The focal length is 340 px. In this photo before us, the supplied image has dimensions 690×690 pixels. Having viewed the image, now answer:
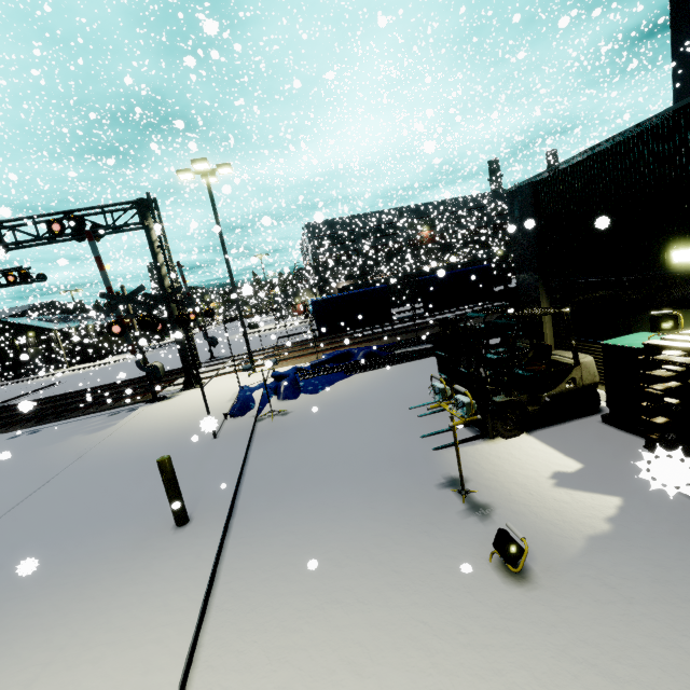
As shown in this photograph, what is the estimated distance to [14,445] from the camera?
13625 mm

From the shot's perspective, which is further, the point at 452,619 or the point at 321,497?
the point at 321,497

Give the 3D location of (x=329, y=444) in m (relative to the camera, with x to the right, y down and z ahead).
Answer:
(-0.36, 2.27, 7.84)

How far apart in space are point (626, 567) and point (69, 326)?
6154 cm

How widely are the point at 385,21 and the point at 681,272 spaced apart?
261 inches

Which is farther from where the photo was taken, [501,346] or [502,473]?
[501,346]

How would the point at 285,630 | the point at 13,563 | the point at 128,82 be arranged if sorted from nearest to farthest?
the point at 285,630, the point at 128,82, the point at 13,563

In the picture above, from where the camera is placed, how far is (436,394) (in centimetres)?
545

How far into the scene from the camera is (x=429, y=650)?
315cm

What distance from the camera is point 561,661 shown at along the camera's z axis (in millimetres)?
2873

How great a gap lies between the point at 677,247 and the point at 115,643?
952cm

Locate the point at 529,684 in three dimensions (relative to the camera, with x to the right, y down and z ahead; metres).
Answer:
(1.48, 2.71, 2.76)

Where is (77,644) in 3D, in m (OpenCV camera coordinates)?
(-2.93, 3.28, 3.78)

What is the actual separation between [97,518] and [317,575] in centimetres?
473

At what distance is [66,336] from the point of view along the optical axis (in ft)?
185

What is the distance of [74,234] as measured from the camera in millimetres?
14875

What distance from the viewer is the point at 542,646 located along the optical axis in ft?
9.86

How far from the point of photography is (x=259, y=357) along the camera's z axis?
2230cm

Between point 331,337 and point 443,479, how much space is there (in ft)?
59.6

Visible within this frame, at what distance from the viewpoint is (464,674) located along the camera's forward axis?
291cm

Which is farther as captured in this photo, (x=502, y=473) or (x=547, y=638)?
(x=502, y=473)

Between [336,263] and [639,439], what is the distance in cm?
5507

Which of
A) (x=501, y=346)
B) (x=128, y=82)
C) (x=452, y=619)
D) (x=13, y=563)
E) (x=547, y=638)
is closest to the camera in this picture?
(x=547, y=638)
